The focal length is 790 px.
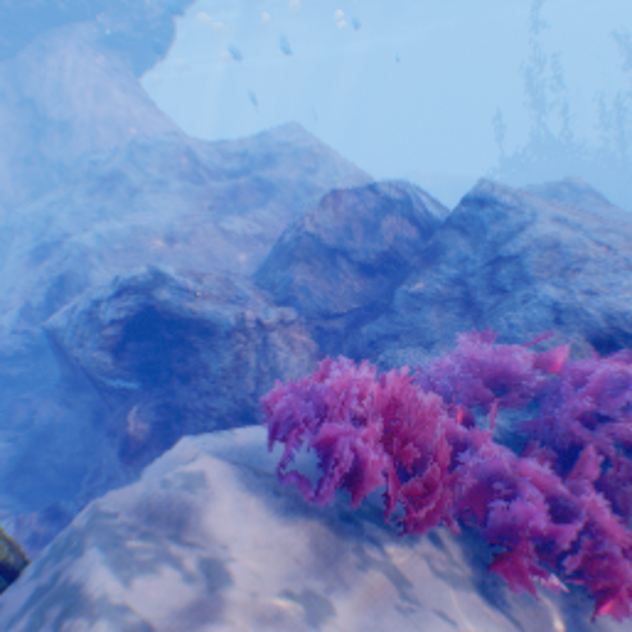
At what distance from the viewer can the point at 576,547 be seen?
473 cm

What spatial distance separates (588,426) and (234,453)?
257 cm

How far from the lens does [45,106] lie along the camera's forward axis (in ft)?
68.7

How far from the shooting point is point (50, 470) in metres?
11.0

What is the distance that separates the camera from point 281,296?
9.96m

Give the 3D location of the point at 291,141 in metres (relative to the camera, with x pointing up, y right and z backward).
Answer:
(3.56, -0.41, -16.52)

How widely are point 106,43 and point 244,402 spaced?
16.8 m

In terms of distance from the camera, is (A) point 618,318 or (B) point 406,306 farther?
(B) point 406,306

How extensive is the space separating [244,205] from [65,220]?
3721 mm

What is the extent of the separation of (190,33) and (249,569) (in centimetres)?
5302

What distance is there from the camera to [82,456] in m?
10.8

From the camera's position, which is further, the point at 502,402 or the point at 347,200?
the point at 347,200

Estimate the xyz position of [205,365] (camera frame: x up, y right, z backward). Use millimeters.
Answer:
(-535, -1112, -8436)

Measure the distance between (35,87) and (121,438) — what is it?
14885mm

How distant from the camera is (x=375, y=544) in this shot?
4350 mm

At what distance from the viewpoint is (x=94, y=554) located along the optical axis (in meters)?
3.53

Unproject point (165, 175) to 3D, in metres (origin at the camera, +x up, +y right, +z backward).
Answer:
(2.66, -2.79, -15.70)

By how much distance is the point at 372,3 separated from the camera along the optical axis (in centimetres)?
5298

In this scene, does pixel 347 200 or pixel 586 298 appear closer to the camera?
pixel 586 298

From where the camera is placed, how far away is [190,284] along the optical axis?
8703 mm

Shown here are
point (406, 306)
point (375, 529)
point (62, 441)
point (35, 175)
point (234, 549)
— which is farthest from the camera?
point (35, 175)

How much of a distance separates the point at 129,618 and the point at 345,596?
1.06 metres

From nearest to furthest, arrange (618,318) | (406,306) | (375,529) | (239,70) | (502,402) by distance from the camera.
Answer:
(375,529)
(502,402)
(618,318)
(406,306)
(239,70)
